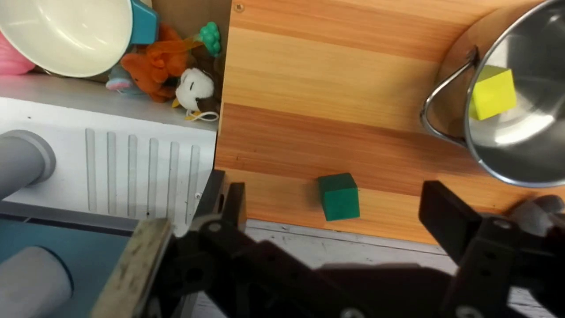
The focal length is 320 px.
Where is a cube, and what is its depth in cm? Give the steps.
Position in the image: (340, 201)
Endpoints: (336, 174), (342, 219)
Size in the image = sqrt((342 - 336)^2 + (219 - 174)^2) = 45 px
True size: about 4.0 cm
Distance from the camera = focal length * true size / size in the image = 320 * 4.0 / 45 = 28.4 cm
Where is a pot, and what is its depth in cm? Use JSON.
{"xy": [455, 66], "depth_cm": 23.2}
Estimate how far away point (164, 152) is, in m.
0.296
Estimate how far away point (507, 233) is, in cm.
11.0
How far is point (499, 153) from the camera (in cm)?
25.1
